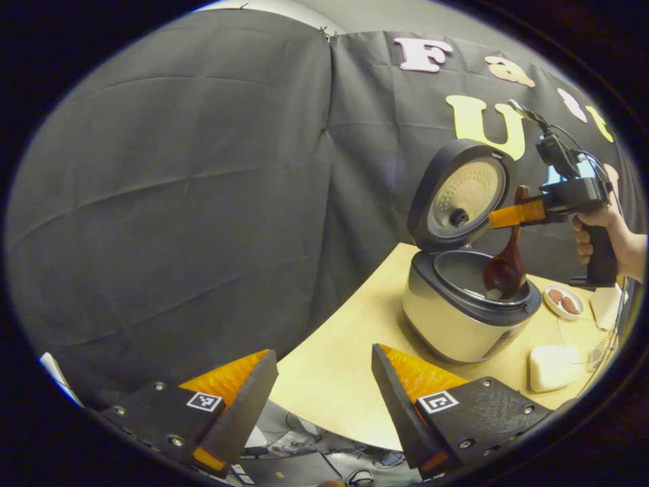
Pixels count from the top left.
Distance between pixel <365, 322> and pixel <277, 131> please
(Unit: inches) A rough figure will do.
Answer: 30
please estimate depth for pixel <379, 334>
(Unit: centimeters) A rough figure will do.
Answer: 42
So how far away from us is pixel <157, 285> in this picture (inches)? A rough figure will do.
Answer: 19
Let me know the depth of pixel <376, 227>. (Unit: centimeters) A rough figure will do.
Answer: 99
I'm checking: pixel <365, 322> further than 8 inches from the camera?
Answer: Yes
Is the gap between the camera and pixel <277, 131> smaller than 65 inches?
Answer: Yes
